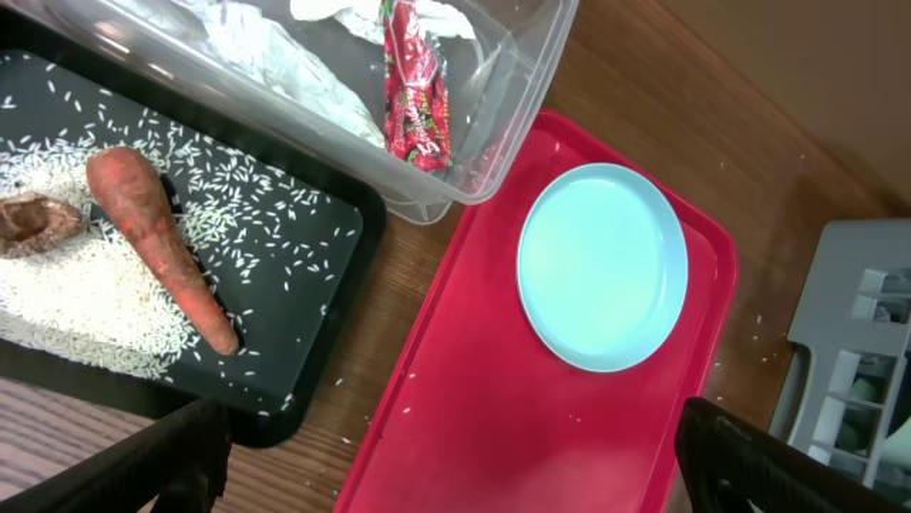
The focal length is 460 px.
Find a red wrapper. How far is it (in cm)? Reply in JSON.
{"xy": [410, 99], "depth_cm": 35.3}
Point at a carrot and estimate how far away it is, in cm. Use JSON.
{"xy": [162, 244], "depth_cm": 28.5}
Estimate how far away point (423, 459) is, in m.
0.367
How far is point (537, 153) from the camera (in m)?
0.411
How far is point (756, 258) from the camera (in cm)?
51.1
